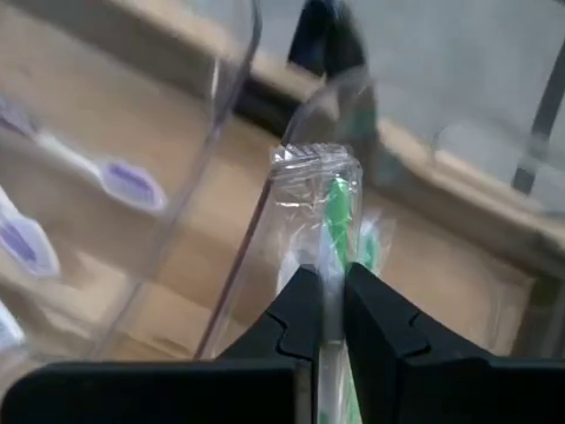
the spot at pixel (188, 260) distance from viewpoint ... 192 millimetres.
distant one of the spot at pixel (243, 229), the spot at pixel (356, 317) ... The spot at pixel (243, 229).
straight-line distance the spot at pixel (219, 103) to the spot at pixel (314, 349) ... 165 millimetres.
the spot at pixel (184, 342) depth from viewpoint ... 187 millimetres.
